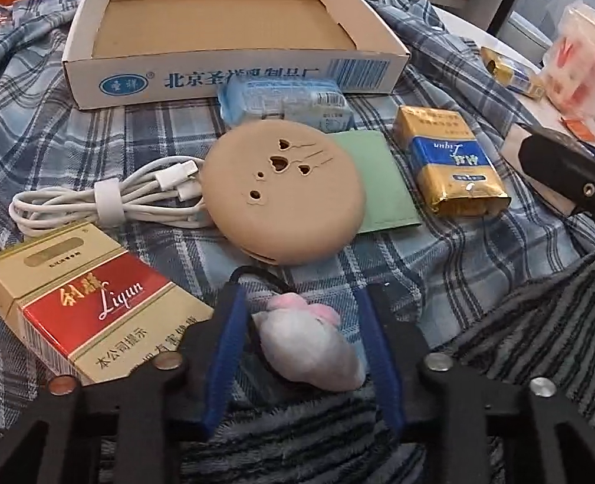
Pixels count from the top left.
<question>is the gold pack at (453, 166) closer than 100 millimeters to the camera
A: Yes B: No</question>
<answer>B</answer>
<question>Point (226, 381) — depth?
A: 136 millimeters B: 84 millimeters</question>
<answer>B</answer>
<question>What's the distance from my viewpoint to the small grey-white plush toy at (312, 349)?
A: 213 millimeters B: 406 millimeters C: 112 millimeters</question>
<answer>C</answer>
